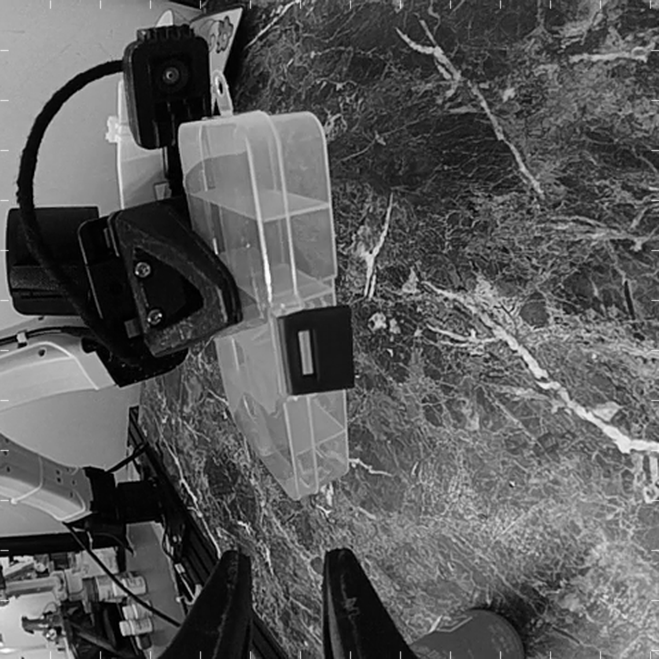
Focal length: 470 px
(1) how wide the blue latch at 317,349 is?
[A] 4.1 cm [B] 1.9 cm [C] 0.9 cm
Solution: B
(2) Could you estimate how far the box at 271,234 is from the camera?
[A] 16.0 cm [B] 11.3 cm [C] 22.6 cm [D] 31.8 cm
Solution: B
